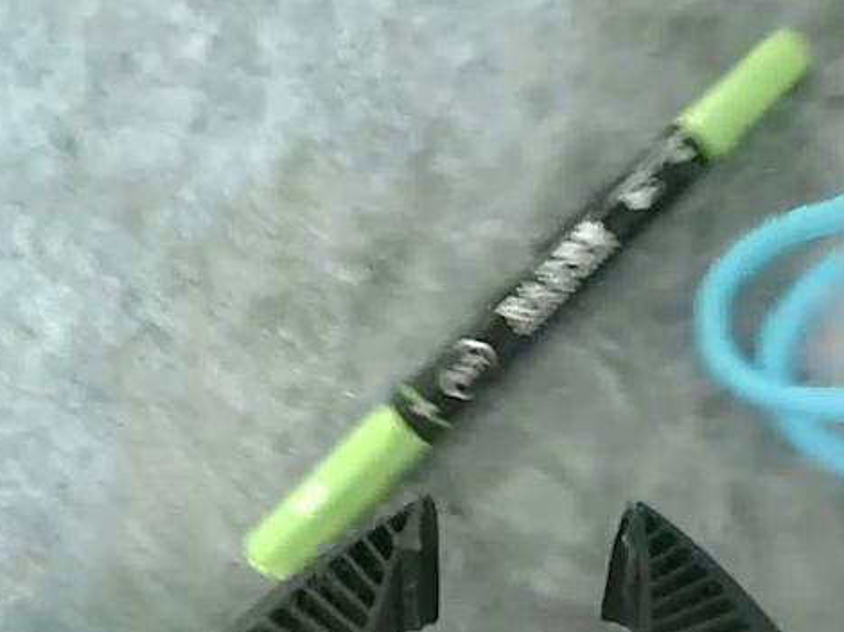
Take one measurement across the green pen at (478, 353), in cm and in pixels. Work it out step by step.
Real size: about 14.3 cm
Edges: (260, 572), (797, 35)
Size in the image = sqrt((797 - 260)^2 + (572 - 35)^2) = 759 px
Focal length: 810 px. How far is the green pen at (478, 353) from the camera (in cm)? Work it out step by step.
Distance = focal length * real size / size in the image = 810 * 14.3 / 759 = 15.3 cm
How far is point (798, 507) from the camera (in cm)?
14.9
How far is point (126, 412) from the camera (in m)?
0.171
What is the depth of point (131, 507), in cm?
17.0
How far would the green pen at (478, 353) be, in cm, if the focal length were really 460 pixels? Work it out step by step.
Distance = focal length * real size / size in the image = 460 * 14.3 / 759 = 8.7 cm
